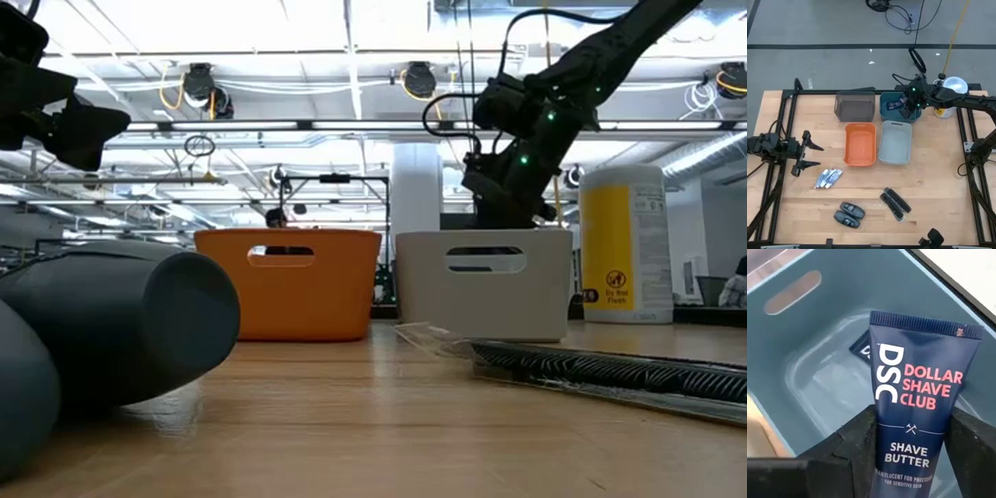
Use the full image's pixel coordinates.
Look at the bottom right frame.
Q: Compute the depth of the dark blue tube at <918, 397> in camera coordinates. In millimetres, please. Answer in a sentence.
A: The dark blue tube at <918, 397> appears at a camera distance of 86 mm.
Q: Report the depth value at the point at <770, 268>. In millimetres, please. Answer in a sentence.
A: Seen from the camera, the point at <770, 268> lies at a depth of 313 mm.
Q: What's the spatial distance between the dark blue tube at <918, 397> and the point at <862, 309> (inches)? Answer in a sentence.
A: From the dark blue tube at <918, 397> to the point at <862, 309> it is 7.9 in.
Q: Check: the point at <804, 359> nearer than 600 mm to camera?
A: yes
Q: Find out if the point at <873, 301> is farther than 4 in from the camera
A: yes
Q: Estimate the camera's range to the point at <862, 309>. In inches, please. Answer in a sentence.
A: From where the picture was taken, the point at <862, 309> is about 10.4 in away.
